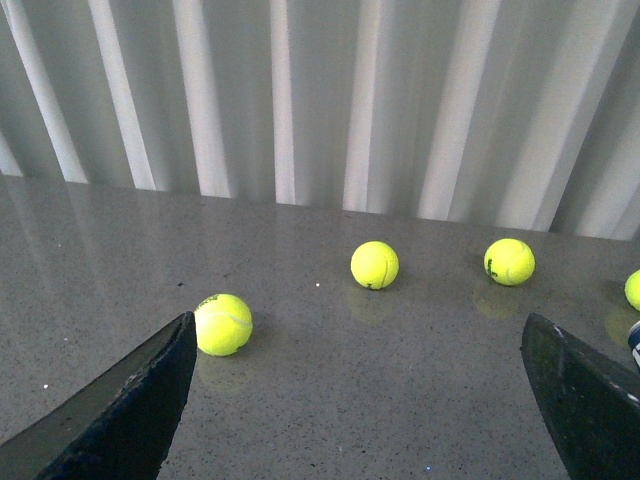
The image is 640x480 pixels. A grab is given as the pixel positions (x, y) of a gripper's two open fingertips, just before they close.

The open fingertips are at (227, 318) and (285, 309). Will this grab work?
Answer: No

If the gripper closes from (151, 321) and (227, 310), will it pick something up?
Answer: No

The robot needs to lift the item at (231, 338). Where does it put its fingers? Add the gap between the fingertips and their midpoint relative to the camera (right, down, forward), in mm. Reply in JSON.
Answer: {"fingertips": [[193, 331], [261, 322]], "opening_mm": 75, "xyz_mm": [-101, 90, 441]}

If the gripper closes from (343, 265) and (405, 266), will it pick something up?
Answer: Yes

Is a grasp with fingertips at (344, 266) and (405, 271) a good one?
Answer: Yes

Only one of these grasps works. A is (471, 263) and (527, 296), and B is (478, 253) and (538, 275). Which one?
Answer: B

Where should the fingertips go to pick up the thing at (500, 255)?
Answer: [[482, 252], [535, 275]]

